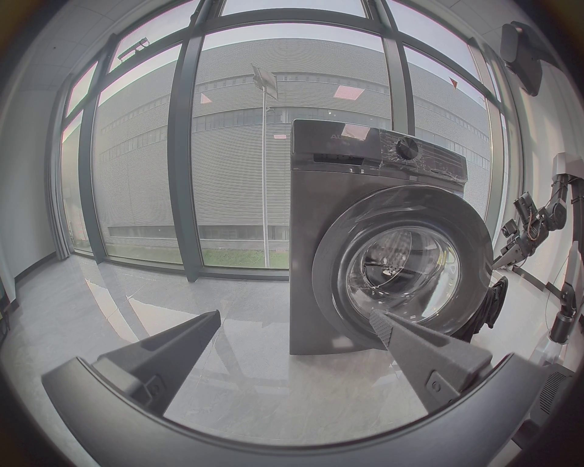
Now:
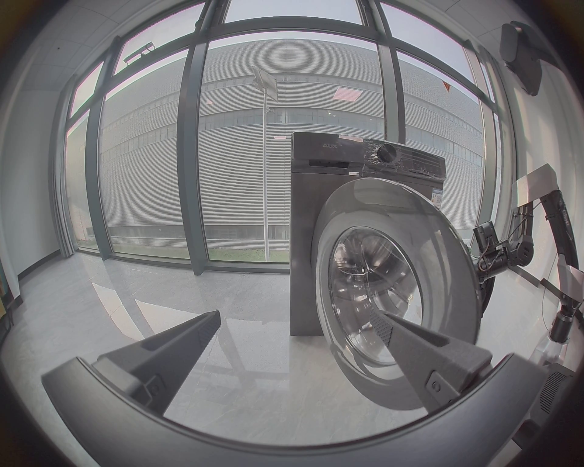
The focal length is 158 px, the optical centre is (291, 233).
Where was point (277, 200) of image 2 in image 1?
[277, 200]
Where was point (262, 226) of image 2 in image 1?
[262, 226]
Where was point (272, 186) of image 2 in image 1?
[272, 186]
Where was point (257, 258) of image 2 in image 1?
[255, 264]
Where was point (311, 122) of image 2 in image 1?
[314, 117]
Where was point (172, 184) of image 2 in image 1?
[165, 185]
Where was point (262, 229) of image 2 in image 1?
[262, 229]
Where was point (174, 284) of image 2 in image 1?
[167, 291]
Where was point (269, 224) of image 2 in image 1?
[268, 224]
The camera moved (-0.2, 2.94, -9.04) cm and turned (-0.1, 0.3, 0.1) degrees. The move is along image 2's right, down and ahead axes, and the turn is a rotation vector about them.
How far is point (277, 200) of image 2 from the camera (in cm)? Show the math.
In image 1: (277, 200)
Lens distortion: small
Without the rotation = (277, 200) rotated by (0.1, -0.3, -0.1) degrees = (276, 200)
Shift in x = 276 − 277 = -1 px, too small to triangulate
Estimated depth ≈ 112.4 cm
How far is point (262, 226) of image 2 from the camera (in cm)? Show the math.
In image 1: (262, 226)
Lens distortion: small
Without the rotation = (262, 226) rotated by (0.1, -0.3, -0.1) degrees = (261, 226)
Shift in x = 261 − 262 = -1 px, too small to triangulate
Estimated depth ≈ 118.6 cm
